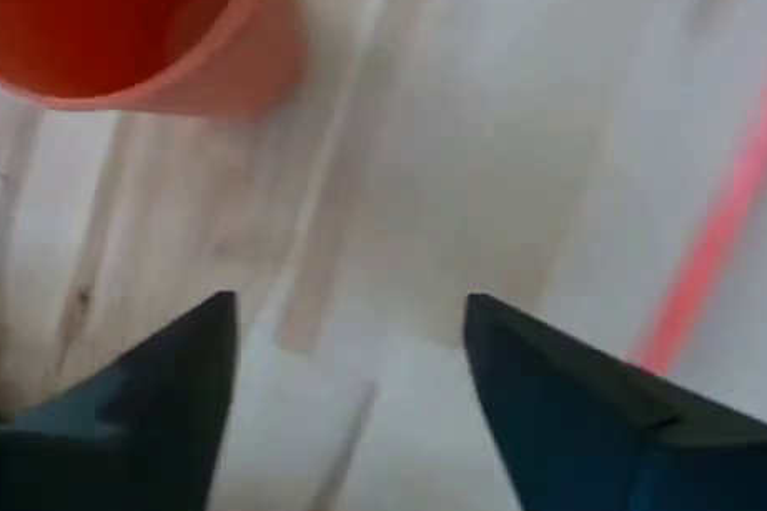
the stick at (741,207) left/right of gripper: right
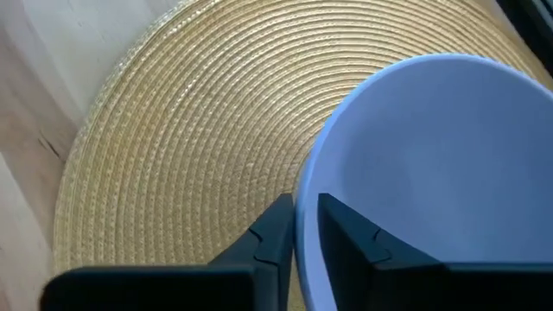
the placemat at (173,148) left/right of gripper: left
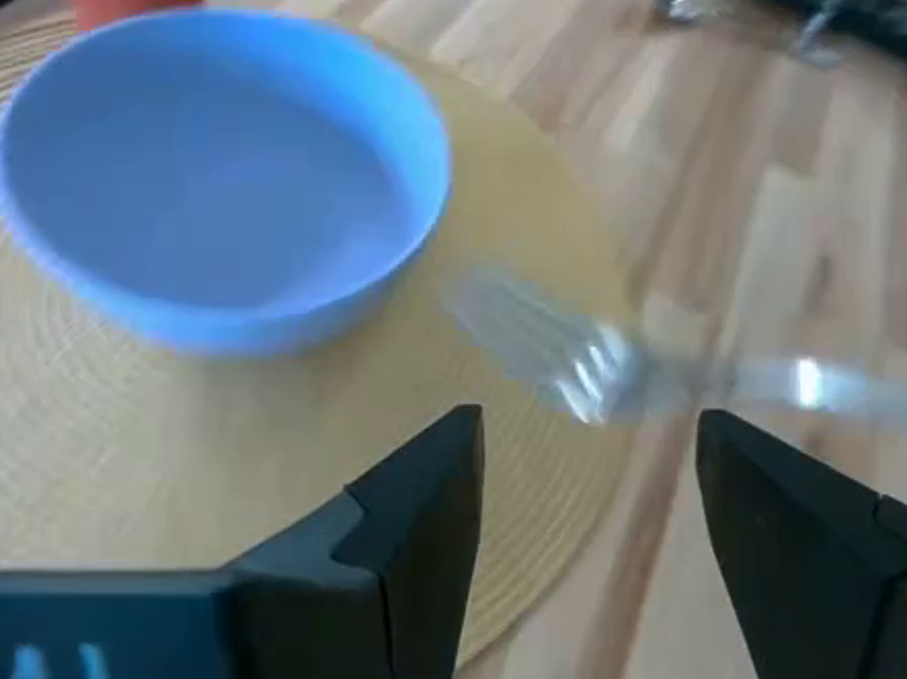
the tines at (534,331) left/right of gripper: left
